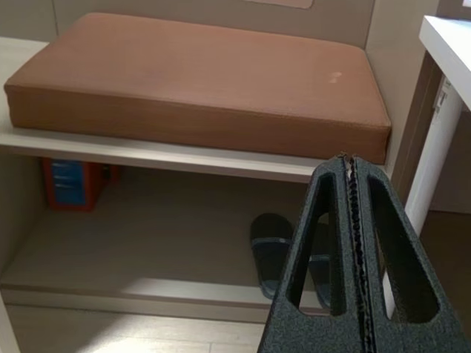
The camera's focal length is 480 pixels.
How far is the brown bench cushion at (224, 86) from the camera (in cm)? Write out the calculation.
True size ≈ 64.7 cm
Opposite edges: (22, 66), (382, 103)
Size in pixels = √((382 − 22)² + (103 − 66)²) = 362 px
Depth = focal length × true size ÷ size in pixels = 480 × 64.7 ÷ 362 = 85.8 cm
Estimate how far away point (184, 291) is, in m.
1.03
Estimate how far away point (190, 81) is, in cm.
87.4
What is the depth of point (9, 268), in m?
1.02
